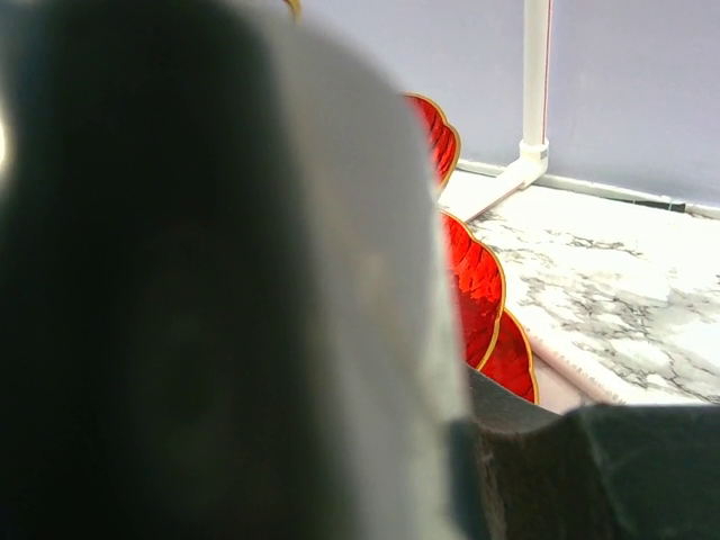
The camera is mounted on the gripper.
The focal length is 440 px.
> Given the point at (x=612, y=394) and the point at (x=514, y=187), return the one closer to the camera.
The point at (x=612, y=394)
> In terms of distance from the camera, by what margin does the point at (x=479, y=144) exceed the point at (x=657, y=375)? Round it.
Approx. 10 inches
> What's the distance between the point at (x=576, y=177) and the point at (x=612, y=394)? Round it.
Approx. 12 inches
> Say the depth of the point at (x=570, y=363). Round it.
Approx. 14 inches
